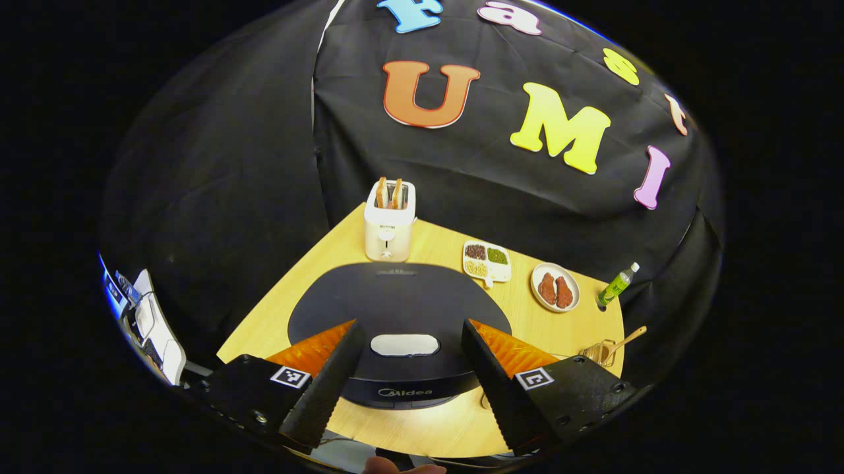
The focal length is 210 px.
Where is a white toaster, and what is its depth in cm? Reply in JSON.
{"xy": [389, 220], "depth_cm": 43.0}
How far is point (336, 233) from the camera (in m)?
0.594
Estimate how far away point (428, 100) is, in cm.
52.7
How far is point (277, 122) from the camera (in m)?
0.475
